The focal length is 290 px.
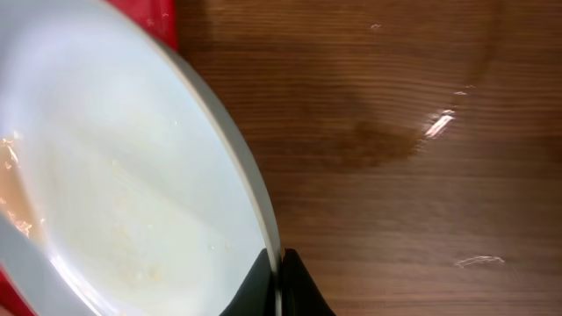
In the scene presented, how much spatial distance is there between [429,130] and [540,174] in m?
0.083

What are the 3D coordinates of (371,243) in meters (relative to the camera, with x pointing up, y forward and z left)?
(-0.059, 0.192, -0.063)

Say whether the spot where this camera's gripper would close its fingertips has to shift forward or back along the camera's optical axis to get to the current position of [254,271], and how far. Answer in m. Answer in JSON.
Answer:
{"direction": "back", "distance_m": 0.020}

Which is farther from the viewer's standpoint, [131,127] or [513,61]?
[513,61]

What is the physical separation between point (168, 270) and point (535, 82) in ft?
0.743

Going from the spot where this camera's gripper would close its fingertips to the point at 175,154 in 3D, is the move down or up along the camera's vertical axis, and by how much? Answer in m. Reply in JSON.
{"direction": "up", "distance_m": 0.036}

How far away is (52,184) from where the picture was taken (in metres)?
0.121

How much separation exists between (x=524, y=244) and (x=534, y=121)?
0.283ft

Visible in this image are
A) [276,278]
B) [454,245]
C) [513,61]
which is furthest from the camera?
[454,245]

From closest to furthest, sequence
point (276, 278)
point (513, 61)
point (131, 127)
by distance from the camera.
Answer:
point (276, 278)
point (131, 127)
point (513, 61)

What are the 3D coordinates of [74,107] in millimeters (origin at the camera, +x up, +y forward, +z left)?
(19, 108, 78)

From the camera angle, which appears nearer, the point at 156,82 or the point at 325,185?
the point at 156,82

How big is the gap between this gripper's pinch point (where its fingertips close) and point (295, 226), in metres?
0.094

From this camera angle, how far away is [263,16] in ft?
0.512

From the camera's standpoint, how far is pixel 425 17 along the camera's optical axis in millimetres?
159

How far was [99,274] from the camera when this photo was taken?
126 mm

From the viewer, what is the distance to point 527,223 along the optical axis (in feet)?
0.631

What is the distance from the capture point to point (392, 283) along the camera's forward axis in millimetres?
201

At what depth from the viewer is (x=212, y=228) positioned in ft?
0.355

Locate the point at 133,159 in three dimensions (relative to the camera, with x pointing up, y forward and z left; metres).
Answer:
(-0.001, 0.109, 0.056)

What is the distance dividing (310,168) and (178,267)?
0.095 meters

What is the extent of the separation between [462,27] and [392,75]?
0.046 m

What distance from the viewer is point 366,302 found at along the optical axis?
0.205 metres

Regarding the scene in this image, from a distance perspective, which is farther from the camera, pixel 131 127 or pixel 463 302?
pixel 463 302

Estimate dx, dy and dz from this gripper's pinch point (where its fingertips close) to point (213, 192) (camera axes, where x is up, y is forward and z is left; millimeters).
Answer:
(22, 10, 24)

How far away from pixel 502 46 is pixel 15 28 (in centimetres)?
23.4

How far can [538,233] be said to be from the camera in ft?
0.637
